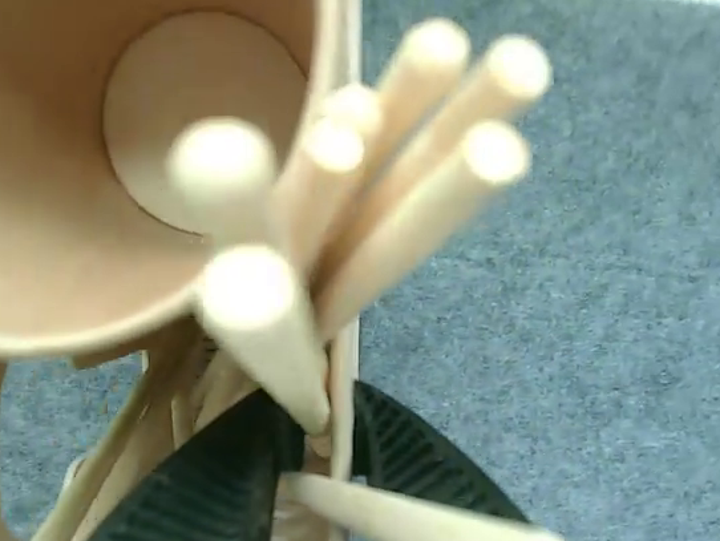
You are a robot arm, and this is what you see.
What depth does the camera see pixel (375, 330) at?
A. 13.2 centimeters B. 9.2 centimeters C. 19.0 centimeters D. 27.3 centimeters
D
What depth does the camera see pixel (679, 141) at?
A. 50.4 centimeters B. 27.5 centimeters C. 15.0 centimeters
B
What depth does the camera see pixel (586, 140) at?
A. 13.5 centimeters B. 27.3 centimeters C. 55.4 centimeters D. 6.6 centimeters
B
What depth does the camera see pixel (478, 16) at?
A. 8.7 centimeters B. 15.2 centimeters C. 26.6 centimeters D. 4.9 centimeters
C
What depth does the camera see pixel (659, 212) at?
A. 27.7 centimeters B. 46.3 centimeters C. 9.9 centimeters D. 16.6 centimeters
A
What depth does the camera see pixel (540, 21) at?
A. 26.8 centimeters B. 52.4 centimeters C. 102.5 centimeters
A
